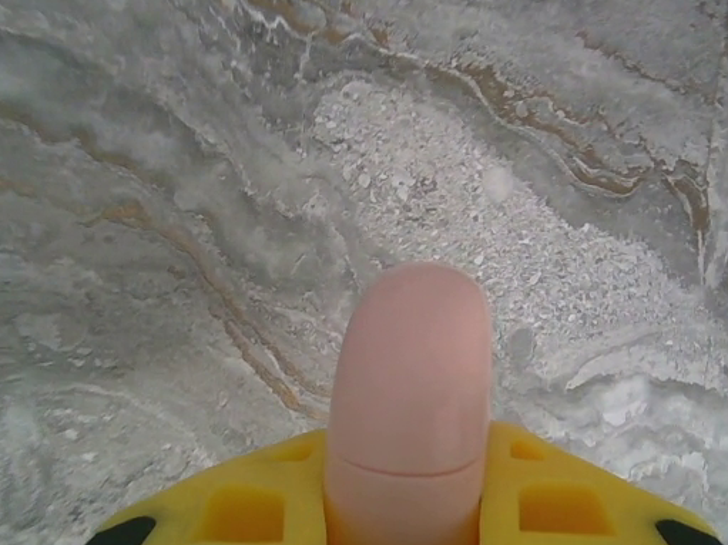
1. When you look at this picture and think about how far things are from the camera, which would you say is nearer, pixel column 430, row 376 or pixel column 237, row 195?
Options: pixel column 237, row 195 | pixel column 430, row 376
pixel column 430, row 376
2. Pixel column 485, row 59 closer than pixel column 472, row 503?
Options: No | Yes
No
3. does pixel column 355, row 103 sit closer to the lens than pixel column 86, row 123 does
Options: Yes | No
No
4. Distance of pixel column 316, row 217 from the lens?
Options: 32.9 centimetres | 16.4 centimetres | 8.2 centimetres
16.4 centimetres
